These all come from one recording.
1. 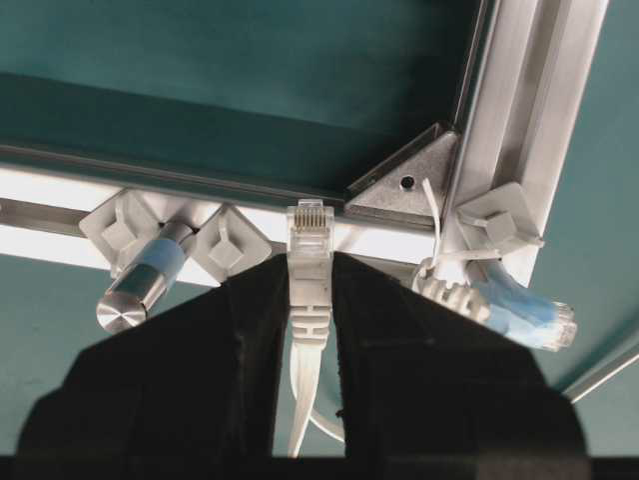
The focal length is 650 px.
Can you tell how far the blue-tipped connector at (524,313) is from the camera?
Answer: Around 16.2 cm.
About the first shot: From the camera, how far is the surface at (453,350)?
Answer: I'd estimate 8.8 cm.
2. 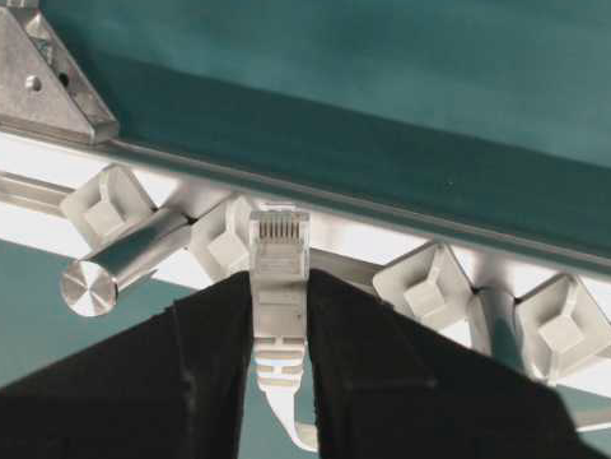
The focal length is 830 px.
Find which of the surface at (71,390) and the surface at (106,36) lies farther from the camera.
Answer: Probably the surface at (106,36).
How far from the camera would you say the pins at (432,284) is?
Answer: 20.0 cm.
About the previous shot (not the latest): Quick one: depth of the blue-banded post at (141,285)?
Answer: Around 15.5 cm.
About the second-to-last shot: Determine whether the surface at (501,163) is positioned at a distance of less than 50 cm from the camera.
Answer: yes
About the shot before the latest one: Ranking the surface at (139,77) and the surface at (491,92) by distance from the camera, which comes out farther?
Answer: The surface at (139,77) lies farther out.
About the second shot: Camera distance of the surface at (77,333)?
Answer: The camera is 25.6 cm from the surface at (77,333).
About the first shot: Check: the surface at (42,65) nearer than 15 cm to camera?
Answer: no
